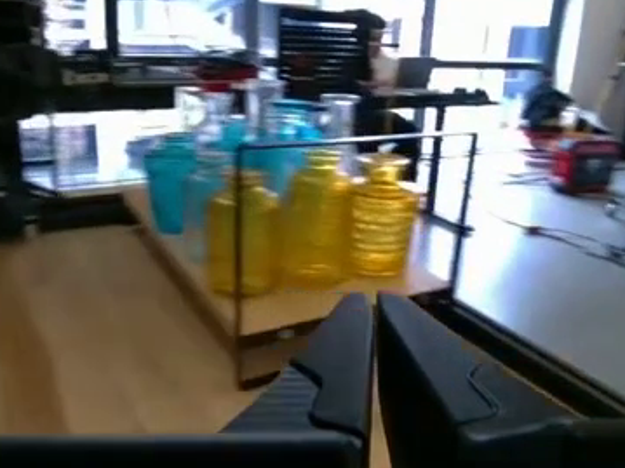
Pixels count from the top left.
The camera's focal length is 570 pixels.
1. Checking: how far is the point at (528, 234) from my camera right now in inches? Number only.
137.1
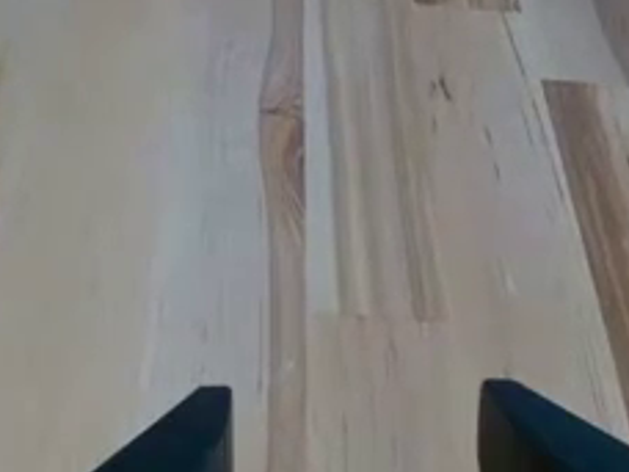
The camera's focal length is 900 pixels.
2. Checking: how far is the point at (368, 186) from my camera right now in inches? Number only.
11.4
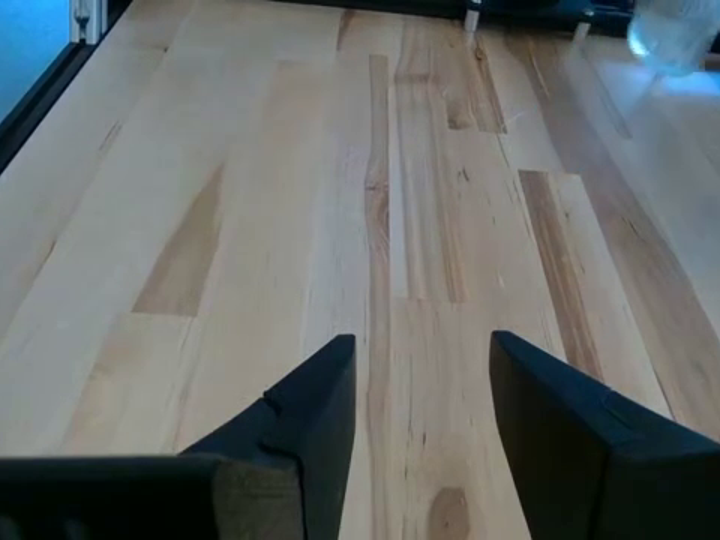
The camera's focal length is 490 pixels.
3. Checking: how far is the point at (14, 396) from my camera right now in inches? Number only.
8.1
